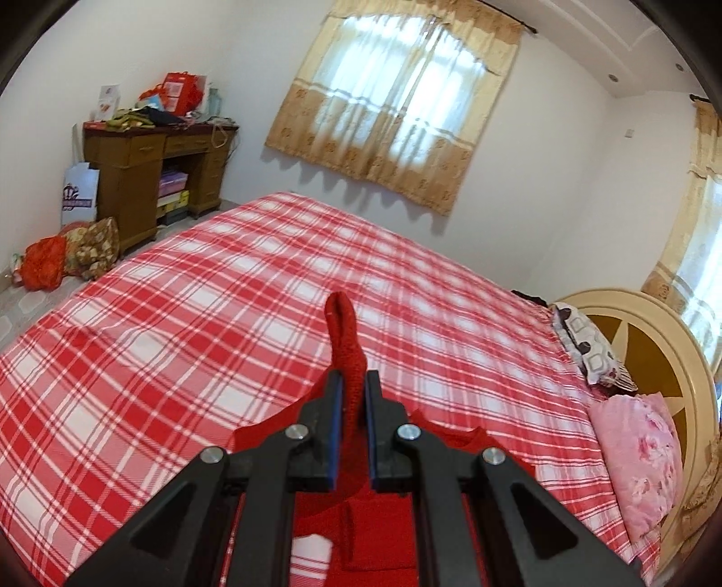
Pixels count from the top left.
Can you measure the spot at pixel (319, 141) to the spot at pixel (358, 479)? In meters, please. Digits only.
2.10
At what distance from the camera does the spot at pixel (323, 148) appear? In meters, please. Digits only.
1.77
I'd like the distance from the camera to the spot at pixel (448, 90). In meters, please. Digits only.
1.42
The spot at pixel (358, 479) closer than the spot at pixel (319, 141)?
Yes.
